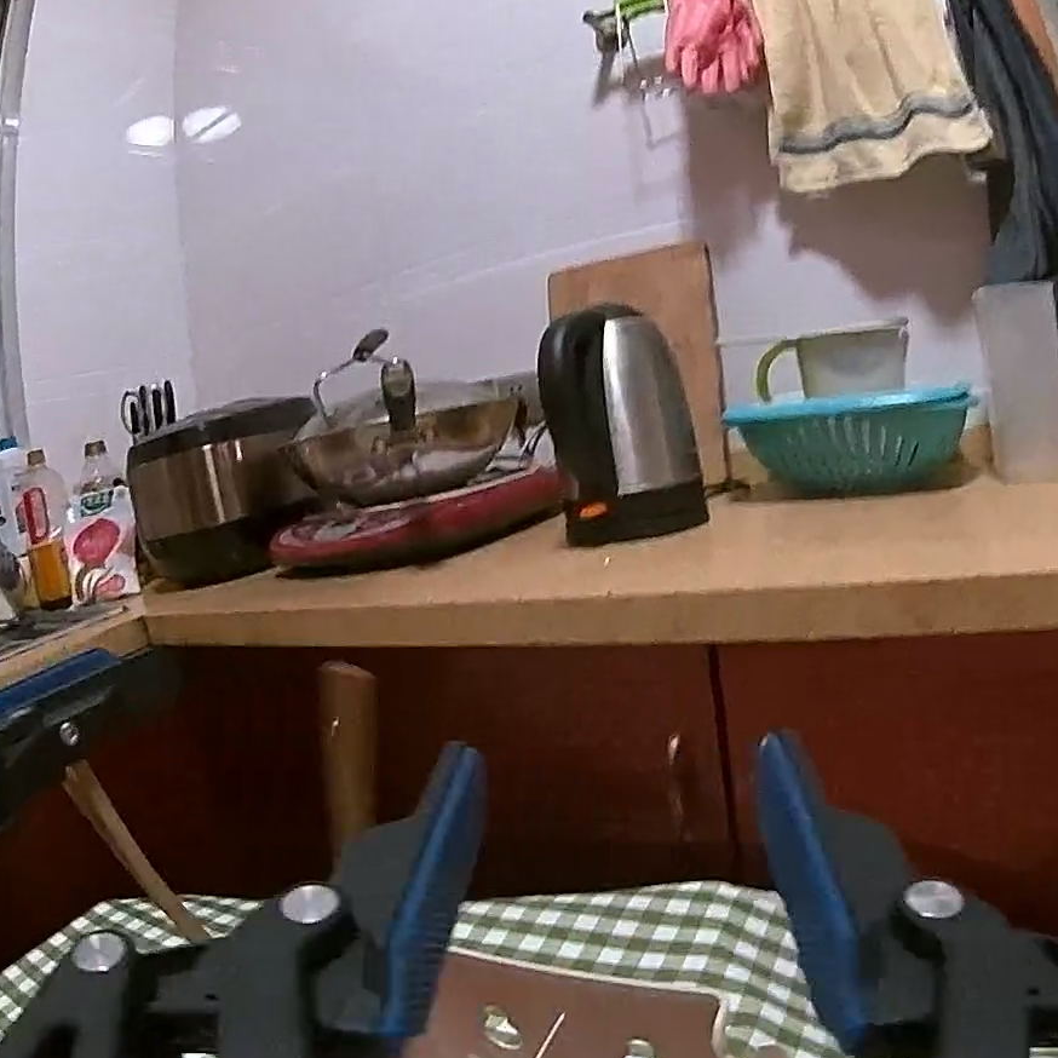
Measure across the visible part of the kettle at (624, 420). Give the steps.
True size ≈ 14.0 cm
Edges: (551, 434), (689, 408)
Apparent size = √((689 - 551)² + (434 - 408)²) = 140 px
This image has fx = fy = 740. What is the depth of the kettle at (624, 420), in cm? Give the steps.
Depth = focal length × true size / apparent size = 740 × 14.0 / 140 = 74.0 cm
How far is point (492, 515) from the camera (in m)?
0.84
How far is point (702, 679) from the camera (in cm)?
54.2
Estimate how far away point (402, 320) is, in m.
1.21
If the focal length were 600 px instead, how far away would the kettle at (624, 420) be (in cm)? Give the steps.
Depth = focal length × true size / apparent size = 600 × 14.0 / 140 = 60.0 cm
